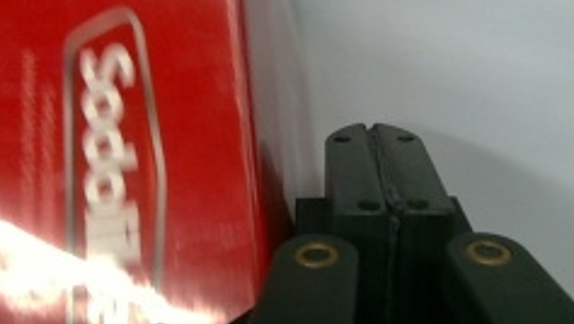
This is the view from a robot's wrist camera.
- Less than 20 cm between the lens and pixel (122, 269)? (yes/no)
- Yes.
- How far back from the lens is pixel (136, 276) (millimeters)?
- 93 mm.
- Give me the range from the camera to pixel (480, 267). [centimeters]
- 6.5 cm.
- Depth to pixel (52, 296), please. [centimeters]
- 9.6 cm.
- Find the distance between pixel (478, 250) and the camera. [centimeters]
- 7.0 cm.
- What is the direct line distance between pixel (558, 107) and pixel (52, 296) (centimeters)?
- 12.6 cm.
